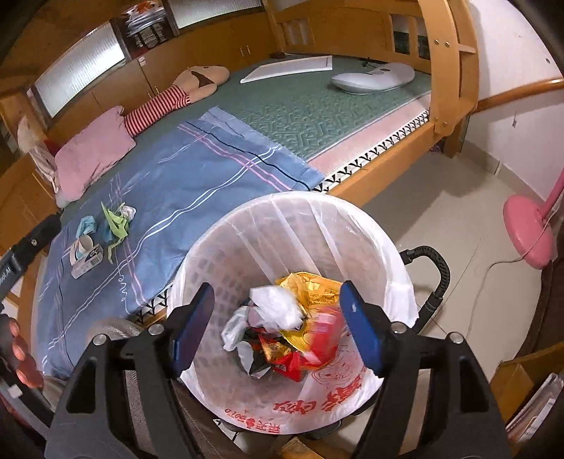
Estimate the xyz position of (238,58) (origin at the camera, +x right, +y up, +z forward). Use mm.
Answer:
(-318, 1322, 1286)

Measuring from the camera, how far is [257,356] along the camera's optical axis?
0.277 m

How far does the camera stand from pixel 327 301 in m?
0.308

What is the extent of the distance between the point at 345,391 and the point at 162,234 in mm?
396

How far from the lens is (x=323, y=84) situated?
704 mm

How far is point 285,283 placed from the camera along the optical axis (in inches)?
12.80

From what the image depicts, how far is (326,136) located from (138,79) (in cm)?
145.9

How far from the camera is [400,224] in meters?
0.680

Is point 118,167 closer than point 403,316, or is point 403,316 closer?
point 403,316

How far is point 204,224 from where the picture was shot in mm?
376

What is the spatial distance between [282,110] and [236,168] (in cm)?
30.0

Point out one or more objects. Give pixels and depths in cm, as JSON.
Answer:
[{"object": "white-lined bin", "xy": [365, 259], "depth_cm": 25.1}, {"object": "green wrapper", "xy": [115, 221], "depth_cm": 40.2}]

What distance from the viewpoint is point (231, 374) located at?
0.245 meters

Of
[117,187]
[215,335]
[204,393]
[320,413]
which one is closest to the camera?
[320,413]

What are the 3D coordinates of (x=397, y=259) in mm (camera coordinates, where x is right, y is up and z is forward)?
(115, -29, 188)

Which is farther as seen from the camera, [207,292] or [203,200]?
[203,200]

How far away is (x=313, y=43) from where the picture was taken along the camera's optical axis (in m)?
1.088

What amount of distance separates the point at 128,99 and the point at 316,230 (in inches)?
63.32
